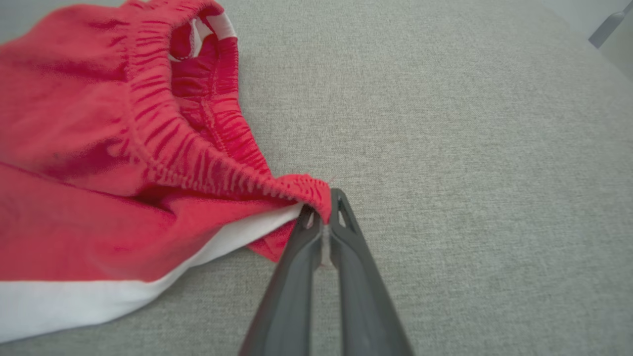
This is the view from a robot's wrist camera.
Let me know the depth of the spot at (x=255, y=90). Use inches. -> Its depth is about 6.6 in.
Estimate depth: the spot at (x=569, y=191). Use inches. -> It's roughly 5.4 in from the lens.
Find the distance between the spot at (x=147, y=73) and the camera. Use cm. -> 9.2 cm.
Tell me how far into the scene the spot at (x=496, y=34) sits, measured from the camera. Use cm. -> It's 22.2 cm away.
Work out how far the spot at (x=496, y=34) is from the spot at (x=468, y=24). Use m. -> Roughly 0.027 m in a straight line.
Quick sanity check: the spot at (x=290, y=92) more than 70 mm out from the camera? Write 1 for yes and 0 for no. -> 1
